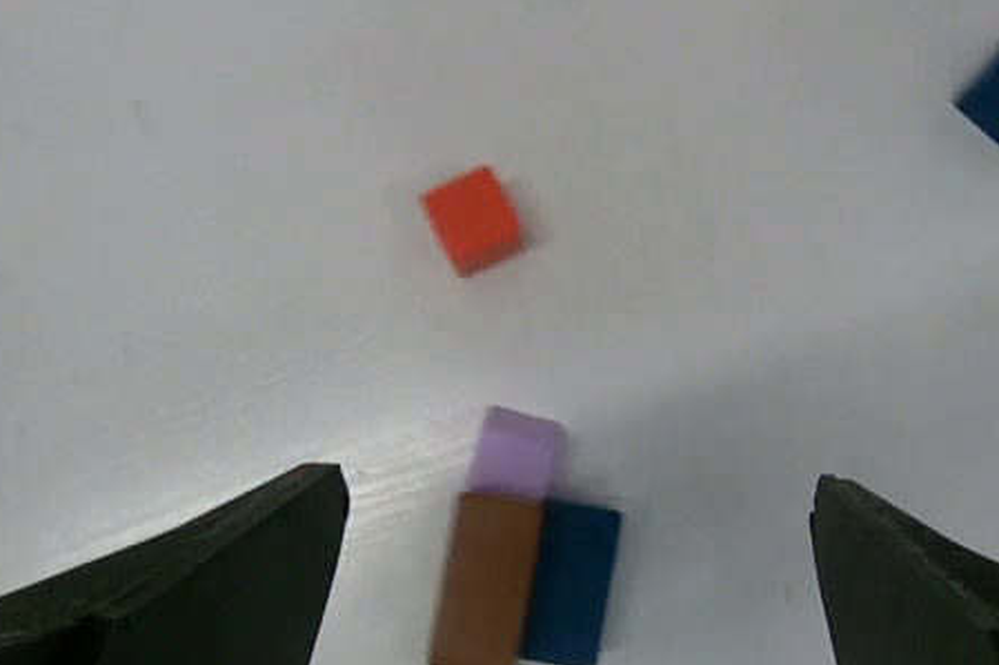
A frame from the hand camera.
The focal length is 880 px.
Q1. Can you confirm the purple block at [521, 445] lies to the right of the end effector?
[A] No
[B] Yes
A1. [A]

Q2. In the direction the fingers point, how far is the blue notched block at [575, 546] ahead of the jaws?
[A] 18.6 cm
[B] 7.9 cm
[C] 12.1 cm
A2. [B]

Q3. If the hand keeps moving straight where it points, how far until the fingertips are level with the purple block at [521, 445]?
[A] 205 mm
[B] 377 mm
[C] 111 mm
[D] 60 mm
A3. [C]

